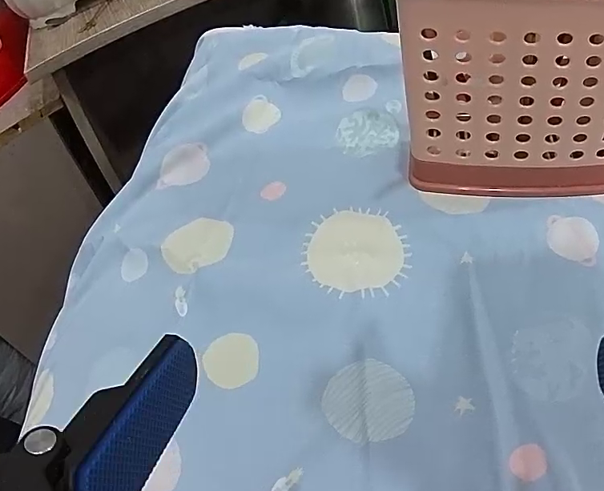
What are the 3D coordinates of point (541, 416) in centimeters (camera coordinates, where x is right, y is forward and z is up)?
(11.6, 21.7, -9.0)

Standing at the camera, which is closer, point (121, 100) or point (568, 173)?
point (568, 173)

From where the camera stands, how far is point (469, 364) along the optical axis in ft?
0.809

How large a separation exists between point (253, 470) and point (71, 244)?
0.618m

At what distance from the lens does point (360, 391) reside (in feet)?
0.826

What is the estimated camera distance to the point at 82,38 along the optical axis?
51.1 cm

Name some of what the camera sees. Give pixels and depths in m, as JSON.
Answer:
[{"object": "pink holder", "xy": [541, 86], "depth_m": 0.245}, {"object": "worktop", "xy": [360, 311], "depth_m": 0.282}]

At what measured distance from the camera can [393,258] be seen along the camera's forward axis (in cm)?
30.1

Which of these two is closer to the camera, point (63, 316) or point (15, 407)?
point (63, 316)

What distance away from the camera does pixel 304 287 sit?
0.299m

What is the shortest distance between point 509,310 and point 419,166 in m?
0.118

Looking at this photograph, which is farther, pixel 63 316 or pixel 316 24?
pixel 316 24

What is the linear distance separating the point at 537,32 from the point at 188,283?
0.846 ft

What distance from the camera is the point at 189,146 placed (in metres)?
0.410

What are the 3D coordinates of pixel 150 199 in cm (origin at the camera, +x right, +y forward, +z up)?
(-12.0, 37.5, 3.3)

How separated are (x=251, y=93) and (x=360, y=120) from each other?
0.360ft

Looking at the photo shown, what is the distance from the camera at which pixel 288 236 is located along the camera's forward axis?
0.328 m

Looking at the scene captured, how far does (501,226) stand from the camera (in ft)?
0.973
